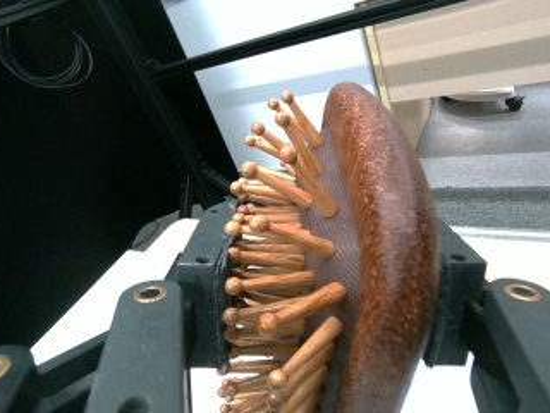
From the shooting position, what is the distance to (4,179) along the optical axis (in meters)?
1.164

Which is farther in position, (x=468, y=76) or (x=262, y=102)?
(x=262, y=102)

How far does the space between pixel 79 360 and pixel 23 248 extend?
4.587ft

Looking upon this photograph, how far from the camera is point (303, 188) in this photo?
8.8 centimetres

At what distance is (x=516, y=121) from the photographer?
150.4cm

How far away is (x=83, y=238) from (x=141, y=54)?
2.275 feet

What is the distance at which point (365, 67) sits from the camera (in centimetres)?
126.2

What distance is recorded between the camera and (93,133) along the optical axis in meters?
1.363

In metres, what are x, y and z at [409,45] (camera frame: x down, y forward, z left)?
(-0.513, 1.177, -0.431)

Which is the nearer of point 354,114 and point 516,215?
point 354,114

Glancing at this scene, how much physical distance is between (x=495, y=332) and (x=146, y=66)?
144.3 centimetres

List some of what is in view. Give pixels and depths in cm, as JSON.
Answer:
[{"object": "hairbrush", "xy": [375, 258], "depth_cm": 6.2}]

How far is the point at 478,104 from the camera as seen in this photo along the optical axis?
1710 mm

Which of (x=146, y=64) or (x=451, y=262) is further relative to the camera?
(x=146, y=64)

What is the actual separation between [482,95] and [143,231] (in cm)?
156.7

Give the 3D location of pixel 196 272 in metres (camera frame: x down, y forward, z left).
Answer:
(0.014, 0.077, 0.016)

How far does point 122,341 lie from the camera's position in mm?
59

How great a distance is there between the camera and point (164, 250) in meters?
0.539
